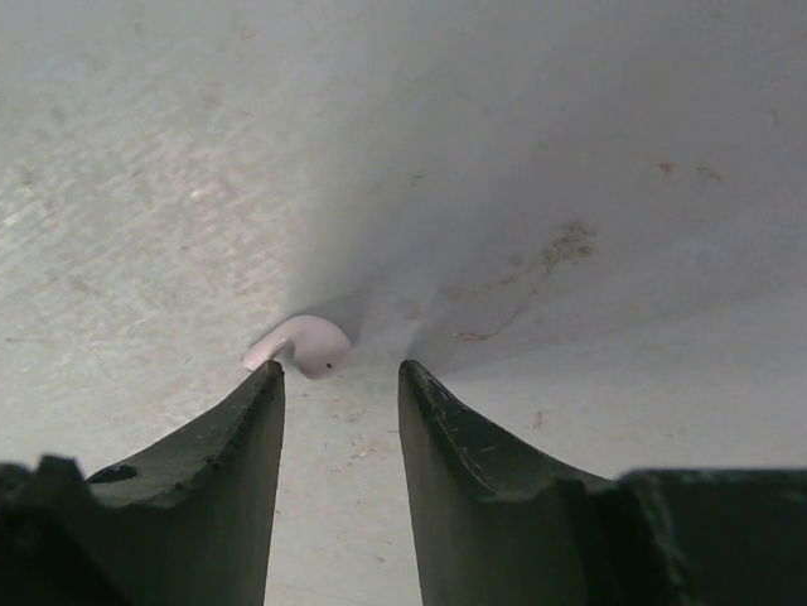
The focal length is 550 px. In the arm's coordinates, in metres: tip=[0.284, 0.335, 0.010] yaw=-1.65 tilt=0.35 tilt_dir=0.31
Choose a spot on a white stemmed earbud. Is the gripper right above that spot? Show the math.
White stemmed earbud: pixel (319, 344)
Going straight down, the gripper lands at: (339, 362)
Offset right in the image ≈ -0.006 m
Offset up in the image ≈ 0.007 m
Image right, in the arm's axes = (cos(yaw), sin(yaw)) = (cos(-1.65), sin(-1.65)) = (-0.079, -0.997)
Image up, in the arm's axes = (-sin(yaw), cos(yaw)) = (0.997, -0.079)
Move = offset right × image right + offset up × image up = -0.006 × (-0.079, -0.997) + 0.007 × (0.997, -0.079) = (0.007, 0.005) m
Goal = tip + move = (0.284, 0.335) + (0.007, 0.005) = (0.291, 0.340) m
Distance to move = √(0.007² + 0.005²) = 0.009 m
Lined up (within 0.02 m)? 0.009 < 0.02, so yes
